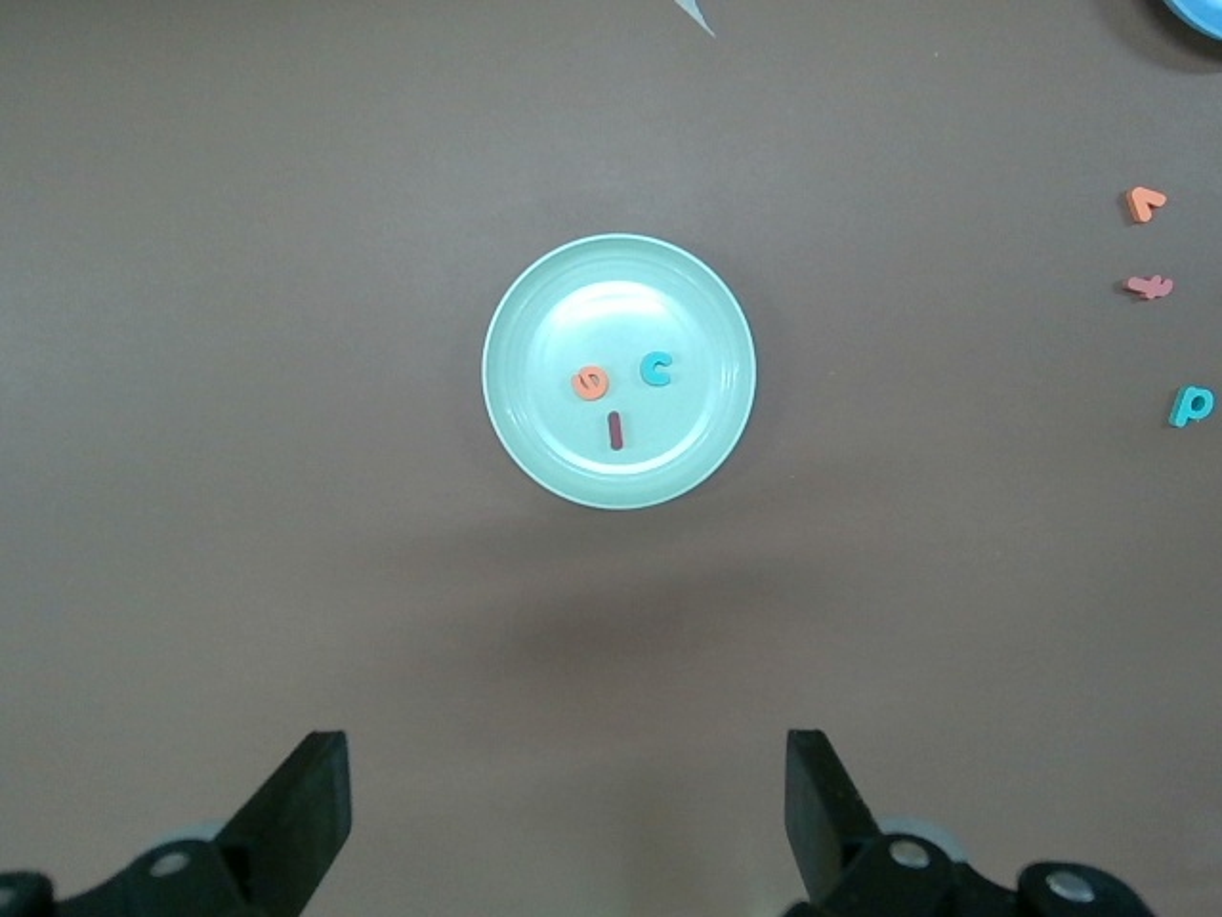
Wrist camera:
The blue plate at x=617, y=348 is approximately 7.7in in width.
